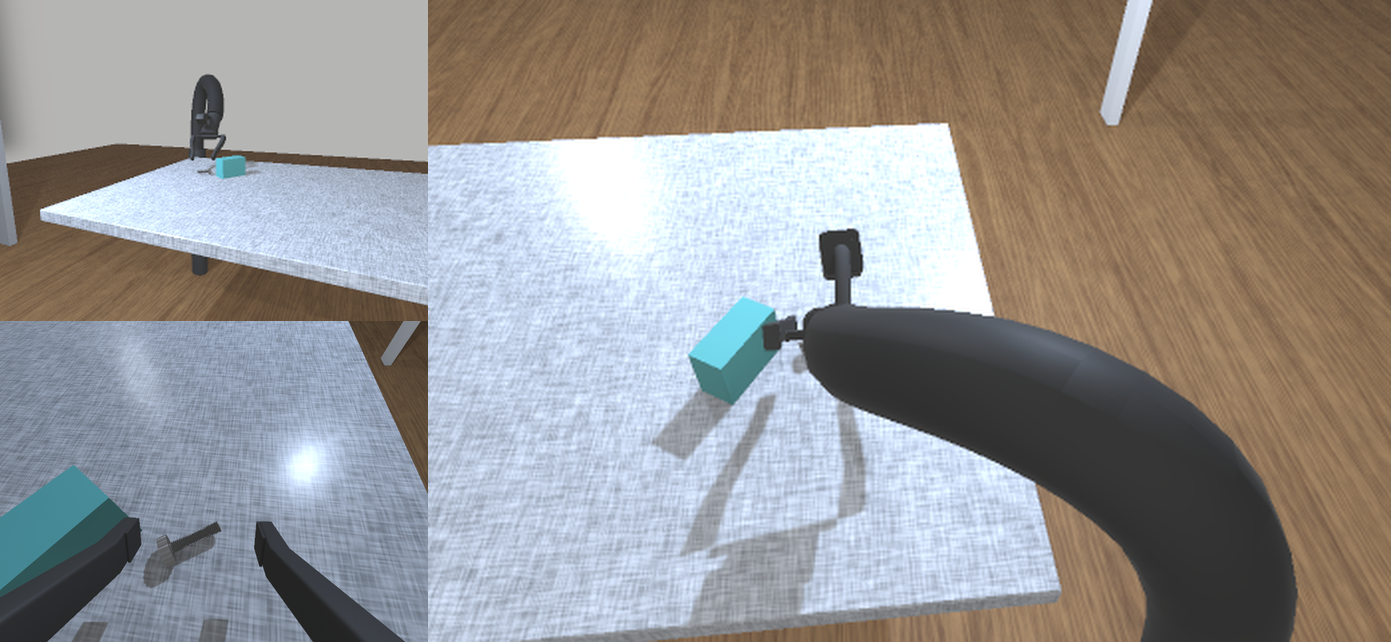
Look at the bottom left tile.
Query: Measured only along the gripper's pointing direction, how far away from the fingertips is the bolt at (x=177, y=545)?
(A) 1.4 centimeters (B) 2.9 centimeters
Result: (B) 2.9 centimeters
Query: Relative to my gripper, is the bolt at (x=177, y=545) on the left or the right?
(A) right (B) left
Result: (B) left
